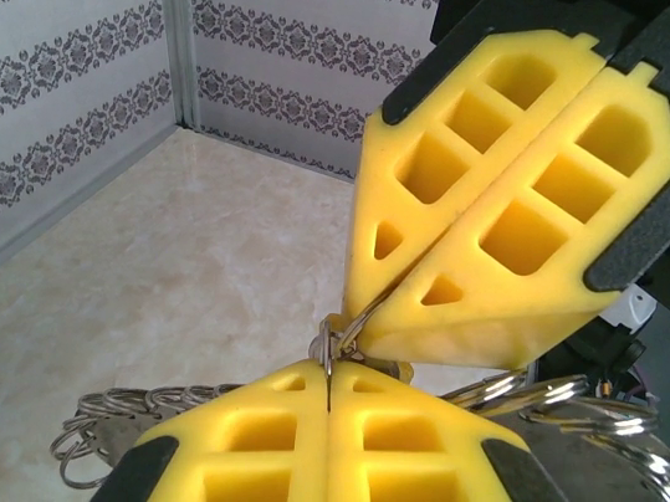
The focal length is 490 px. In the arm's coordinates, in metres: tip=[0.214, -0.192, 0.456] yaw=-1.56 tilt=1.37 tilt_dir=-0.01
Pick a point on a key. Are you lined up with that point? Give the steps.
Key: pixel (328, 353)
Where the gripper would land if lowered straight down: (330, 386)
Offset right in the image ≈ -0.001 m
Offset up in the image ≈ 0.000 m
Image right, in the arm's axes = (cos(yaw), sin(yaw)) = (cos(-1.56), sin(-1.56)) = (0.011, -1.000)
Image up, in the arm's axes = (-sin(yaw), cos(yaw)) = (1.000, 0.011)
Move = offset right × image right + offset up × image up = -0.001 × (0.011, -1.000) + 0.000 × (1.000, 0.011) = (0.000, 0.001) m
Goal = tip + move = (0.214, -0.192) + (0.000, 0.001) = (0.214, -0.191) m
Length of the move = √(0.000² + 0.001²) = 0.001 m
Lined up (within 0.02 m)? 0.001 < 0.02, so yes
